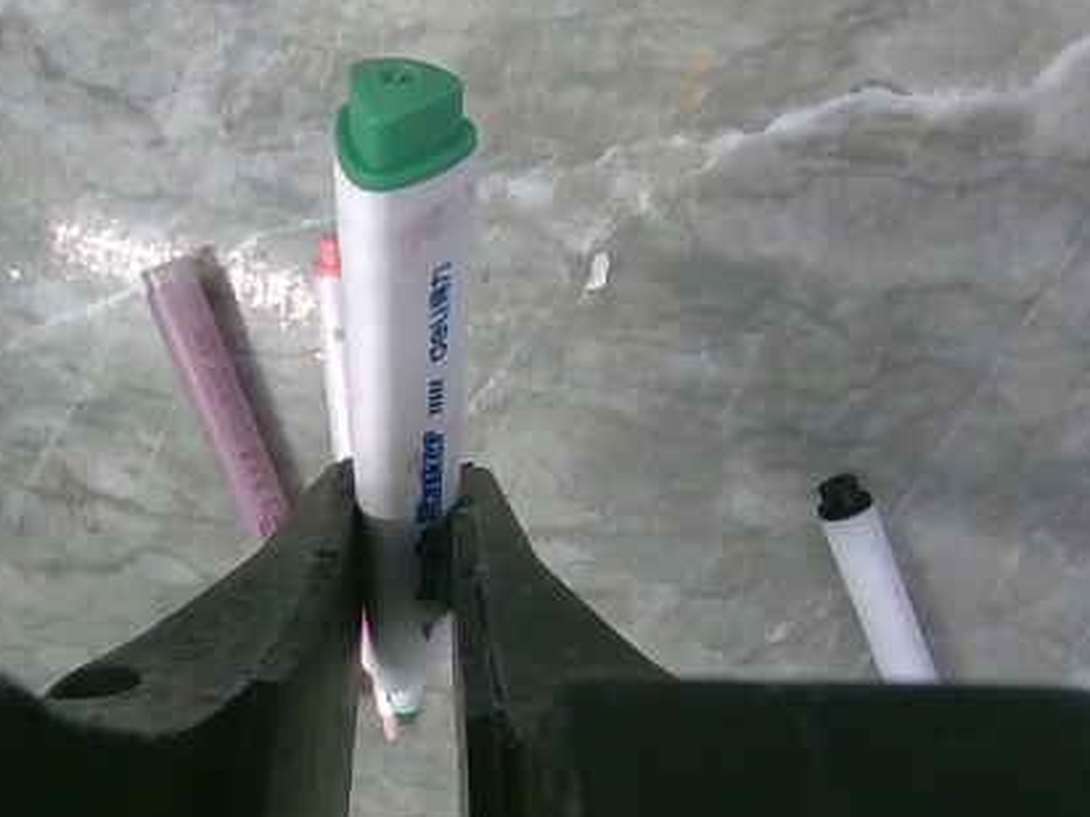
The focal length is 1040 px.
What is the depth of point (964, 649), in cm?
19.5
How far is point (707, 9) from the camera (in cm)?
17.6
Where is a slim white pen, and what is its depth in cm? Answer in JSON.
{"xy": [853, 524], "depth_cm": 18.7}
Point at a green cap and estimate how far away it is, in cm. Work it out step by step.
Position in the image: (406, 130)
Edges: (337, 124), (472, 124)
Span in the image = 472 - 337 = 135 px
Real span ≈ 1.2 cm
Distance = focal length * real span / span in the image = 1040 * 1.2 / 135 = 9.2 cm
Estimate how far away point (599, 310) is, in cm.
19.6
